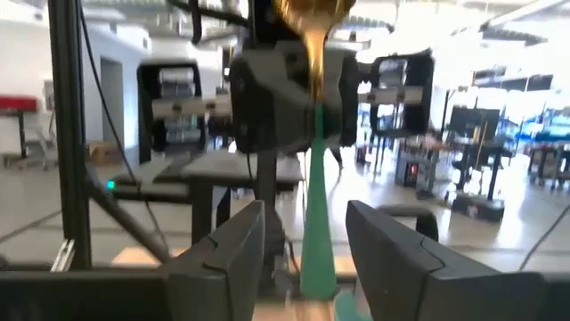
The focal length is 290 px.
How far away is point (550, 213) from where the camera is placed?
3976mm

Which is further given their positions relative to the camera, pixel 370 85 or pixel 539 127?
pixel 539 127

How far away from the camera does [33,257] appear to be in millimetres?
2150

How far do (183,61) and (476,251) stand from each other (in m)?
3.411

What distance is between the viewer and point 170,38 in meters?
5.314

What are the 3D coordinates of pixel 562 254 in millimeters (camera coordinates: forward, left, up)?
(2826, -2761, -914)

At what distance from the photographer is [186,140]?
0.609 feet

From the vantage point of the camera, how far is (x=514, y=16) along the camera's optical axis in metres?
4.011

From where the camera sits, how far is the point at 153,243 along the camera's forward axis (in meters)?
0.558

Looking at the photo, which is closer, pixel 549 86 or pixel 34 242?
pixel 34 242

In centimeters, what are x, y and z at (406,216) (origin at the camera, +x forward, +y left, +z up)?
(46.1, -19.9, -8.7)

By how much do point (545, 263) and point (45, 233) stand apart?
14.830ft

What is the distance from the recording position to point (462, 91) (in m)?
4.652

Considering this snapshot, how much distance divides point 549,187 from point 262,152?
676.6cm

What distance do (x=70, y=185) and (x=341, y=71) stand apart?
1.851 feet

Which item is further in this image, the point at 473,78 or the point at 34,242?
the point at 473,78

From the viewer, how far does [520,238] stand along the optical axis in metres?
3.134

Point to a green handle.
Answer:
[316,245]
